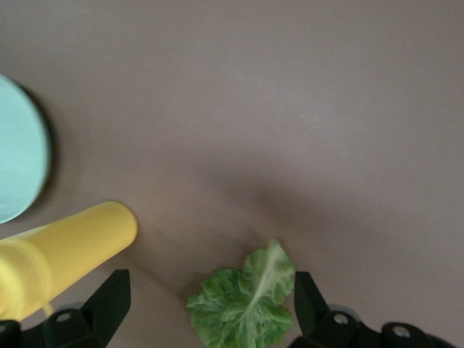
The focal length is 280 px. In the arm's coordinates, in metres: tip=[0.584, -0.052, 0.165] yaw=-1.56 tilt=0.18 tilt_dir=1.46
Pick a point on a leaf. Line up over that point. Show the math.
Leaf: pixel (237, 312)
Going straight down, the gripper lands at: (248, 213)
Gap right in the image ≈ -0.013 m
Gap up in the image ≈ -0.115 m
Image right, in the arm's axes = (cos(yaw), sin(yaw)) = (cos(-1.56), sin(-1.56)) = (0.011, -1.000)
Image up, in the arm's axes = (-sin(yaw), cos(yaw)) = (1.000, 0.011)
Move = gap right · image right + gap up · image up = -0.013 · (0.011, -1.000) + (-0.115) · (1.000, 0.011) = (-0.115, 0.012) m
Target = tip + move = (0.584, -0.052) + (-0.115, 0.012) = (0.469, -0.040) m
Distance to move = √((-0.115)² + 0.012²) = 0.116 m
Lined up before the move (within 0.02 m)? 0.116 ≥ 0.02, so no
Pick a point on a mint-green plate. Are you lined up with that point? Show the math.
Mint-green plate: pixel (25, 141)
Going straight down, the gripper lands at: (248, 213)
Gap right in the image ≈ -0.291 m
Gap up in the image ≈ 0.090 m
Image right, in the arm's axes = (cos(yaw), sin(yaw)) = (cos(-1.56), sin(-1.56)) = (0.011, -1.000)
Image up, in the arm's axes = (-sin(yaw), cos(yaw)) = (1.000, 0.011)
Move = gap right · image right + gap up · image up = -0.291 · (0.011, -1.000) + 0.090 · (1.000, 0.011) = (0.087, 0.292) m
Target = tip + move = (0.584, -0.052) + (0.087, 0.292) = (0.671, 0.240) m
Distance to move = √(0.087² + 0.292²) = 0.305 m
Lined up (within 0.02 m)? 0.305 ≥ 0.02, so no
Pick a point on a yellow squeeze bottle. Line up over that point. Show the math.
Yellow squeeze bottle: pixel (44, 259)
Going straight down, the gripper lands at: (248, 213)
Gap right in the image ≈ -0.145 m
Gap up in the image ≈ -0.008 m
Image right, in the arm's axes = (cos(yaw), sin(yaw)) = (cos(-1.56), sin(-1.56)) = (0.011, -1.000)
Image up, in the arm's axes = (-sin(yaw), cos(yaw)) = (1.000, 0.011)
Move = gap right · image right + gap up · image up = -0.145 · (0.011, -1.000) + (-0.008) · (1.000, 0.011) = (-0.010, 0.145) m
Target = tip + move = (0.584, -0.052) + (-0.010, 0.145) = (0.574, 0.093) m
Distance to move = √((-0.010)² + 0.145²) = 0.145 m
Lined up before the move (within 0.02 m)? 0.145 ≥ 0.02, so no
